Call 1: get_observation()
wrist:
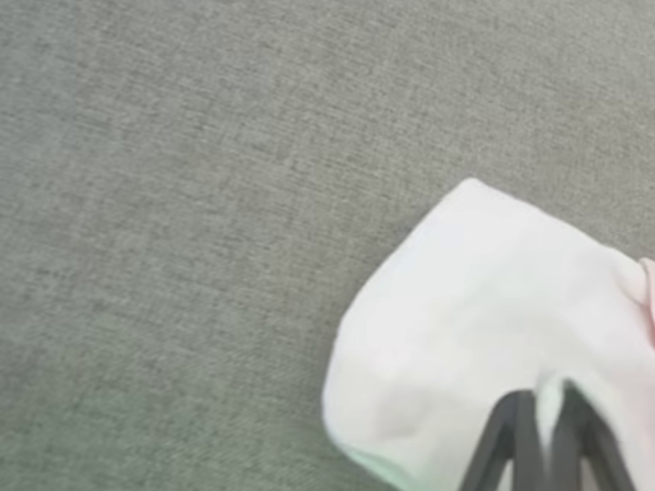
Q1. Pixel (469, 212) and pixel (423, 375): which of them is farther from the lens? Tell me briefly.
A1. The more distant is pixel (469, 212).

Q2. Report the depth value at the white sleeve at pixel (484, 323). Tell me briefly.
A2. The depth is 0.153 m.

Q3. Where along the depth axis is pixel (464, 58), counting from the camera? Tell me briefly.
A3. Roughly 0.215 m.

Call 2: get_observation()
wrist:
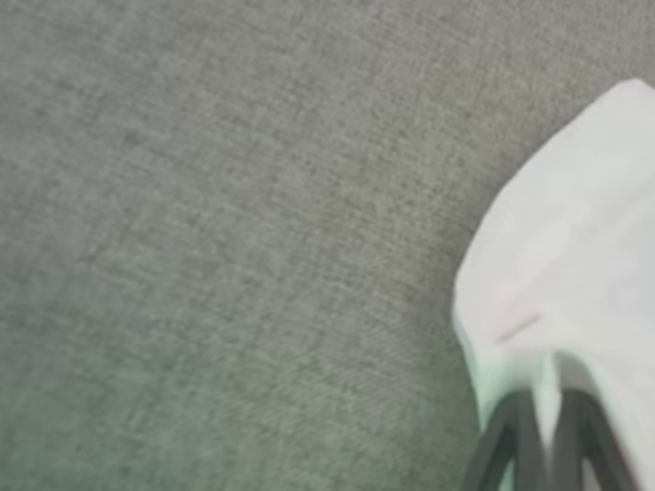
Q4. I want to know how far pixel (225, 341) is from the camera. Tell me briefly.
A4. Approximately 0.113 m.

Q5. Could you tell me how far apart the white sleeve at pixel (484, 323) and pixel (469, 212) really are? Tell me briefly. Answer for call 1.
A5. Best guess: 0.030 m.

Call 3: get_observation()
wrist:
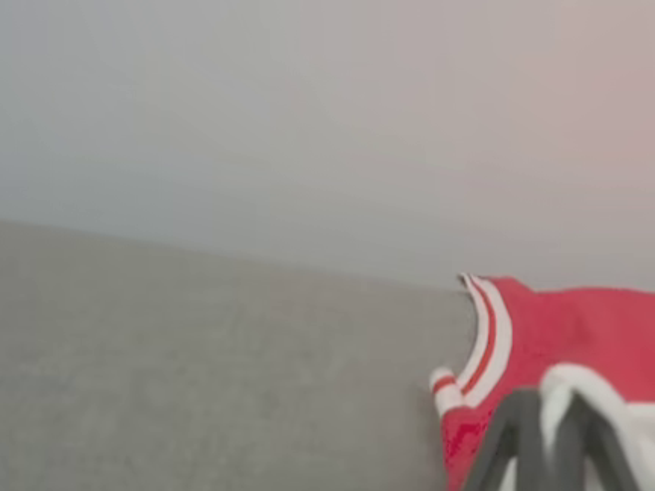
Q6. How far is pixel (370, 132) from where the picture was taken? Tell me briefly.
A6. Around 0.475 m.

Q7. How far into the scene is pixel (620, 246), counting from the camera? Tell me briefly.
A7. It's roughly 0.470 m from the lens.

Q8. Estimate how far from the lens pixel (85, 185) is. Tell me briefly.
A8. Pixel (85, 185) sits about 0.540 m away.

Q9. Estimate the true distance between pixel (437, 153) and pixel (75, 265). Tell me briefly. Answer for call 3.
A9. It comes to 0.219 m.

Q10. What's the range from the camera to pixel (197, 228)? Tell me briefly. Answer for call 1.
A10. I'd estimate 0.169 m.

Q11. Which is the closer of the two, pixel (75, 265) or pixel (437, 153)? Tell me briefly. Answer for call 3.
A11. Should be pixel (75, 265).

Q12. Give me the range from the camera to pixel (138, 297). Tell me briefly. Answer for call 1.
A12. 0.160 m from the camera.

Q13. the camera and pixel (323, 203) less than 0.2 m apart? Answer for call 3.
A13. nope

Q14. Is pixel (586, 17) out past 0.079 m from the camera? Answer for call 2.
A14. yep

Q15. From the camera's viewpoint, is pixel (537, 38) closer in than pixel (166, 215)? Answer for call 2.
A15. nope

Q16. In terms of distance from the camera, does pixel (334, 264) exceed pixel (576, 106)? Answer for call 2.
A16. nope

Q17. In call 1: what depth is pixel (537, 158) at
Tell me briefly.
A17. That's 0.198 m.

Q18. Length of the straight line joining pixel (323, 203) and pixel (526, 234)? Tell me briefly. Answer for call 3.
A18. I get 0.133 m.

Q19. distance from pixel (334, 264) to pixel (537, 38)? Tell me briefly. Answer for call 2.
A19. Just about 0.072 m.

